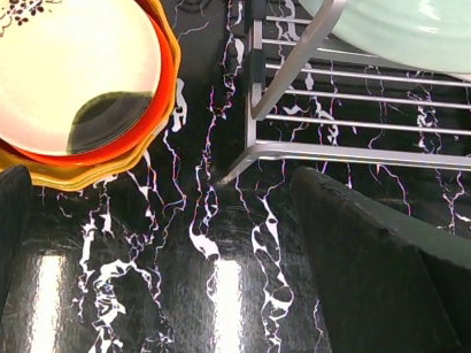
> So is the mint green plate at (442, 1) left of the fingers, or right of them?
Should be right.
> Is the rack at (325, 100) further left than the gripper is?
No
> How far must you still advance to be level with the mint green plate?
72 millimetres forward.
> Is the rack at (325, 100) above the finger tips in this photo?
Yes.
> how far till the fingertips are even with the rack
About 216 millimetres.
